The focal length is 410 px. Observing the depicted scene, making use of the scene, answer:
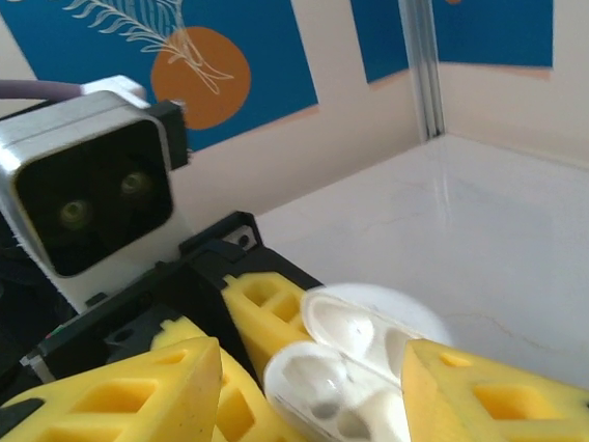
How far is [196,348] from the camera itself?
8.4cm

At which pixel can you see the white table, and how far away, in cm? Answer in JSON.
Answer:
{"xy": [515, 243], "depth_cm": 46.5}

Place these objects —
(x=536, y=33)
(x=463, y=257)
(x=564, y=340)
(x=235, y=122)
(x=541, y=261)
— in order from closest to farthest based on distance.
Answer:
(x=564, y=340)
(x=541, y=261)
(x=463, y=257)
(x=536, y=33)
(x=235, y=122)

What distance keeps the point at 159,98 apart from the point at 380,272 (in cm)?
44.4

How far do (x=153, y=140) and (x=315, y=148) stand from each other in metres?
0.685

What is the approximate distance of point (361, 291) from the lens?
10.7 cm

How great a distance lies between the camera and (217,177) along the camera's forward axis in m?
0.740

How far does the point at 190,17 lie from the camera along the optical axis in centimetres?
62.8

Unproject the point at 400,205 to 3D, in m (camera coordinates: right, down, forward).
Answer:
(0.160, -0.023, 0.610)

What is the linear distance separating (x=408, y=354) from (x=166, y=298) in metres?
0.094

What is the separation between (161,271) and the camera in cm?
15.3

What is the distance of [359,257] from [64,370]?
0.429 meters

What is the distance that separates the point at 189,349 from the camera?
0.084 meters

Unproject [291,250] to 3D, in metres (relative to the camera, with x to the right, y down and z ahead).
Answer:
(-0.003, 0.042, 0.590)

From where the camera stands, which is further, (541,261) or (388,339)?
(541,261)

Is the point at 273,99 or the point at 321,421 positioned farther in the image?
the point at 273,99

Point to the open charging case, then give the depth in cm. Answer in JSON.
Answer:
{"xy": [339, 373], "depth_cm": 10.4}

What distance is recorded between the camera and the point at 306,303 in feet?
0.375

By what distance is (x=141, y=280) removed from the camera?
15.0 centimetres
